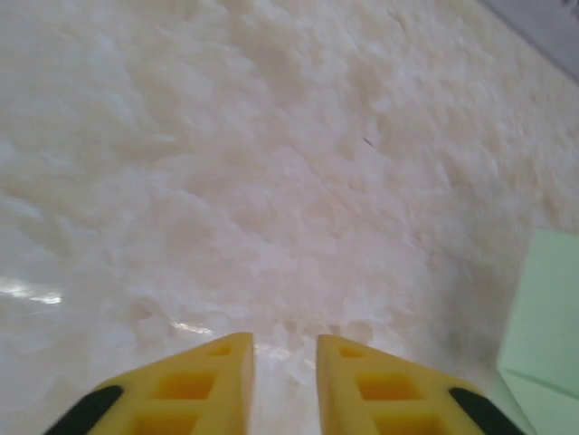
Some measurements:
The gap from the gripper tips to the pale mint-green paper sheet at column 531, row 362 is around 20.4 cm.
